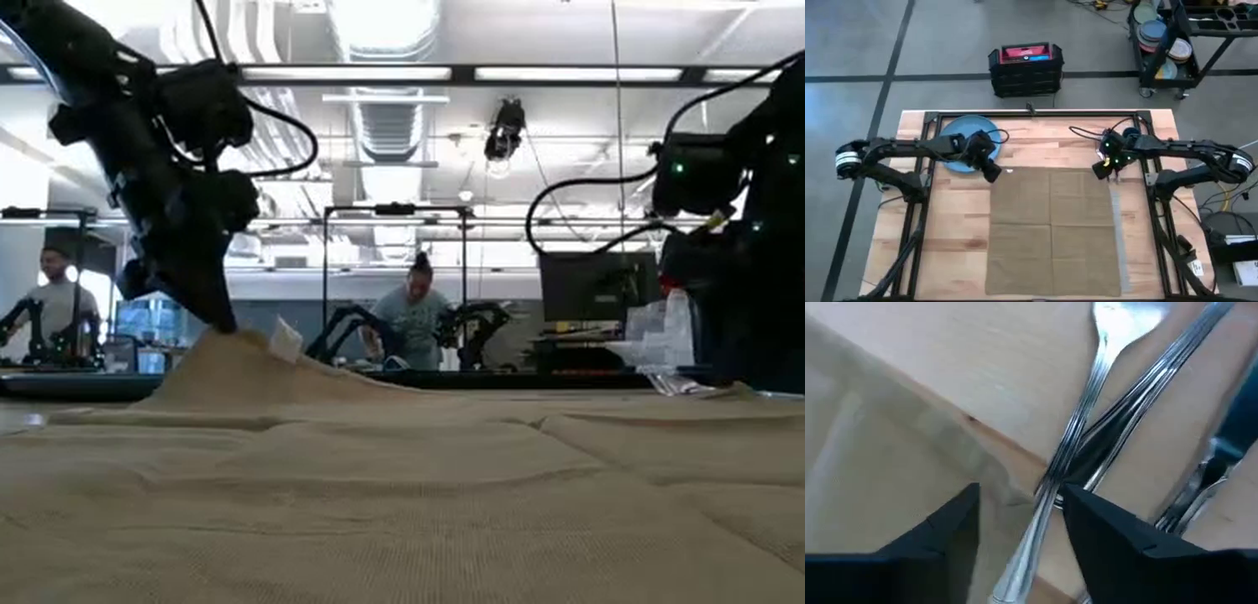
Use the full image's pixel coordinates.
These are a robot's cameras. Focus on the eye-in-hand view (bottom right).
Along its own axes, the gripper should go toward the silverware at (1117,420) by 0.033 m to the right and 0.030 m up.
